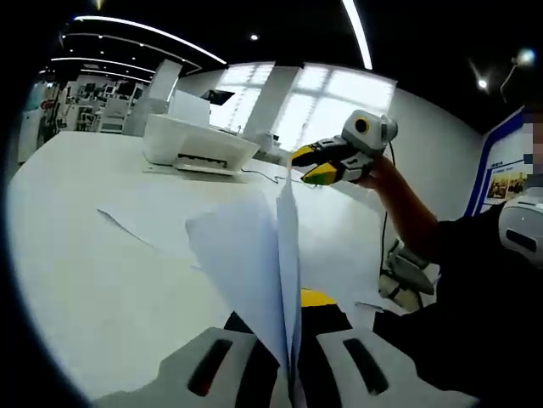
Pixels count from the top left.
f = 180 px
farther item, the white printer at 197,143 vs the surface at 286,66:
The surface at 286,66.
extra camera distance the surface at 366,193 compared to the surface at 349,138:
1.98 meters.
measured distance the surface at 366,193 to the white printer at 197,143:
2.25 meters.
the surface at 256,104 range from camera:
3.09 meters.
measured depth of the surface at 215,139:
0.53 meters.
